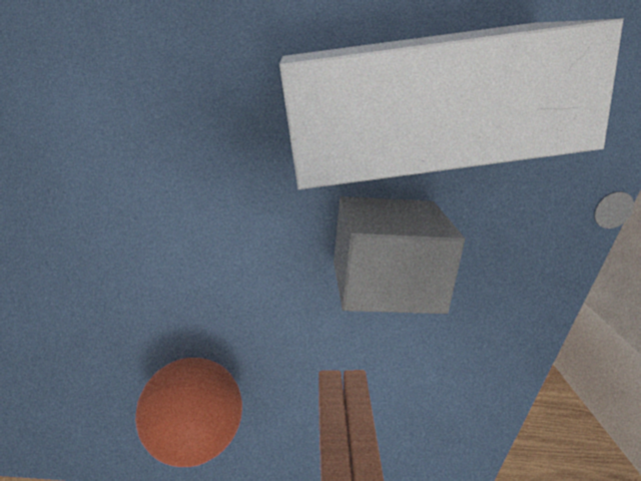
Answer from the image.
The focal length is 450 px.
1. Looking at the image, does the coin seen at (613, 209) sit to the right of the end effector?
yes
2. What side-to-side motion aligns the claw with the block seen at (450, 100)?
right: 1.9 in
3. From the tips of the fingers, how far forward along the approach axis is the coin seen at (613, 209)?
5.8 in
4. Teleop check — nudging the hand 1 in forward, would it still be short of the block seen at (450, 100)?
yes
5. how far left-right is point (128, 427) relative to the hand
left: 5.9 in
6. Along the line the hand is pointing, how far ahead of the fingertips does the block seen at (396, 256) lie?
3.4 in
